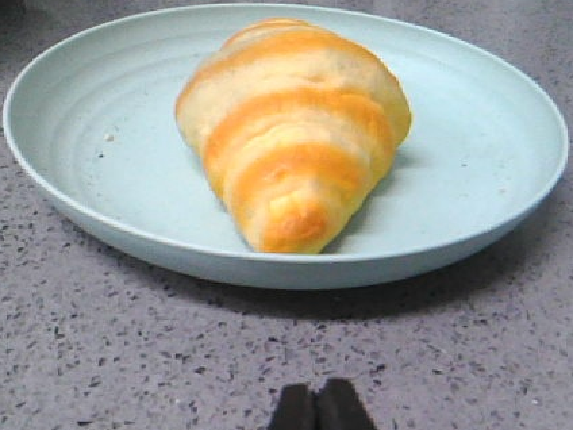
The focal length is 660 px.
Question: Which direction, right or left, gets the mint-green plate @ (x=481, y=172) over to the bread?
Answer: left

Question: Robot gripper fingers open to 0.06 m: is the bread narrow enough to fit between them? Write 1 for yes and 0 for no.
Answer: 0

